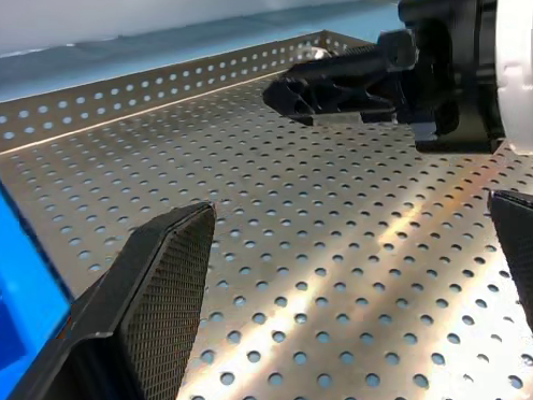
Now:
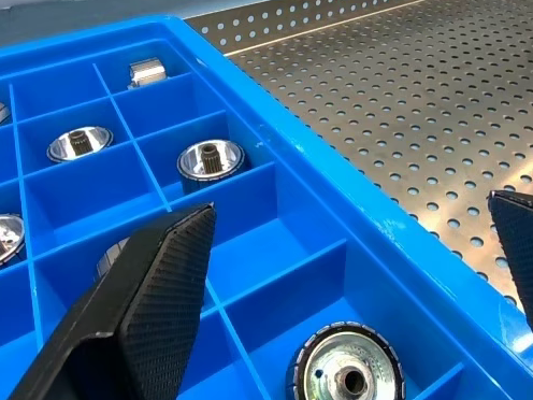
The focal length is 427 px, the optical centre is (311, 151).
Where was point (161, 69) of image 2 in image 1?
out of view
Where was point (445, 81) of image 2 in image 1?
[266, 163]
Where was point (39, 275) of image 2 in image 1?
out of view
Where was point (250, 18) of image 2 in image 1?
[68, 102]
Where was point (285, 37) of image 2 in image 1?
[111, 119]
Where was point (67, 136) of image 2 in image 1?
out of view
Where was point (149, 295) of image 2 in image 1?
on the gripper
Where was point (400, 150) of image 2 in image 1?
hidden
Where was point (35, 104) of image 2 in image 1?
out of view
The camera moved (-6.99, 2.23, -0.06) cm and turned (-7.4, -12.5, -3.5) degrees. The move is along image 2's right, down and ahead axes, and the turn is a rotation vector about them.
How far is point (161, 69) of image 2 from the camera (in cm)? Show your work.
Same point in image 1: out of view, so can't triangulate
Depth by eye ≈ 27.1 cm
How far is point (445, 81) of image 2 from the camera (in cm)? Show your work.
Same point in image 1: (266, 163)
Lens distortion: small
With the camera's turn undone = (266, 163) rotated by (7.4, 12.5, 3.5) degrees = (361, 108)
Disparity in x = 361 - 445 = -84 px
Pixels from centre = 361 - 311 = 50 px
Depth = (focal length · move right - pixels from centre · move ahead) / disparity = (427 · (-6.99) - 50 · (-0.06)) / (-84) = (-2984.73 - (-3)) / (-84) = -2981.73 / (-84) = 35.5 cm
